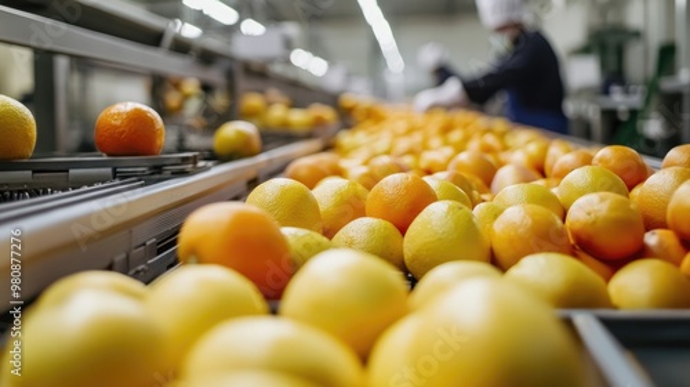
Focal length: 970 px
How far do you reckon the lemon located at (347,296) is from the orange located at (239,243)?
A) 9.5 inches
B) 40.7 inches
C) 4.6 inches
D) 19.6 inches
Answer: C) 4.6 inches
What's the straight distance from the point at (457,219) over to the point at (271,272)?
A) 1.5 inches
B) 3.0 inches
C) 6.3 inches
D) 0.7 inches
Answer: C) 6.3 inches
How far is the orange located at (239,243) from me, looking through this camera?
A) 4.6 inches
B) 14.4 inches
C) 8.1 inches
D) 25.6 inches
Answer: D) 25.6 inches
please estimate depth for the point at (309,219)
A) 49.8 inches
B) 32.3 inches
Answer: B) 32.3 inches
Where along the depth axis is the lemon located at (347,296), counting from the camera?
A) 22.1 inches
B) 45.8 inches
Answer: A) 22.1 inches
